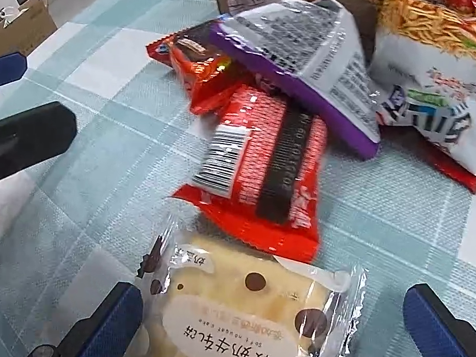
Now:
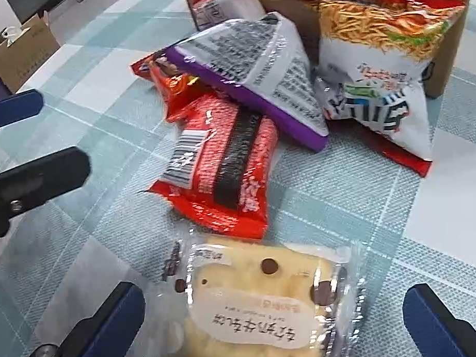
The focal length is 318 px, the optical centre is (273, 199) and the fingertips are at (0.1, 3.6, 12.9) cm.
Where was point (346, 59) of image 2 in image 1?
[414, 60]
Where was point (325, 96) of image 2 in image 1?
[377, 99]
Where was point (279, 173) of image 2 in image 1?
[326, 182]
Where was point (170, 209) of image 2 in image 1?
[195, 218]
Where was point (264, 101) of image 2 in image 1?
[320, 99]
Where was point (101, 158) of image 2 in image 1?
[110, 151]
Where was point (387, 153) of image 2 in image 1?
[440, 166]
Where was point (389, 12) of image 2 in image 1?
[458, 15]
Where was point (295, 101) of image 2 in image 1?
[352, 101]
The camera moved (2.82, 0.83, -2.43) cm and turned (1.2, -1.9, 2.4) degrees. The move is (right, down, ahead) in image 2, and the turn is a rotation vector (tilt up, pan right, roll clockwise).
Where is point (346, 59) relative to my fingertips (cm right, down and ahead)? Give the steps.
Match in image 1: (414, 60)
Lens distortion: too large to triangulate
Estimated depth ≈ 14.7 cm
Right of the camera ≈ 3.7 cm
Down from the camera ≈ -7.1 cm
Offset = (right, down, depth) − fingertips = (3.7, -7.1, 14.7) − (0.1, 3.6, 12.9) = (3.6, -10.7, 1.8) cm
Between the fingers? no
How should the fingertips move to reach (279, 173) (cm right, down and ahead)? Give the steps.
Match in image 1: (326, 182)
Lens distortion: small
With the camera's turn undone = (326, 182) rotated by (-1.2, 1.9, -2.4) degrees = (336, 186)
Parallax in x = 336 − 279 = 57 px
Pixels from centre = 336 − 273 = 63 px
Depth = (focal length × move right − pixels from centre × move ahead) ÷ parallax = (318 × 2.82 − 63 × (-2.43)) ÷ 57 = (896.76 − (-153.09)) ÷ 57 = 1049.85 ÷ 57 = 18.4 cm
Right of the camera = (x − centre x) × depth ÷ focal length = (279 − 273) × 18.4 ÷ 318 = 0.3 cm
Down from the camera = (y − centre y) × depth ÷ focal length = (173 − 199) × 18.4 ÷ 318 = -1.5 cm
Offset = (right, down, depth) − fingertips = (0.3, -1.5, 18.4) − (0.1, 3.6, 12.9) = (0.2, -5.1, 5.5) cm
Between the fingers? no
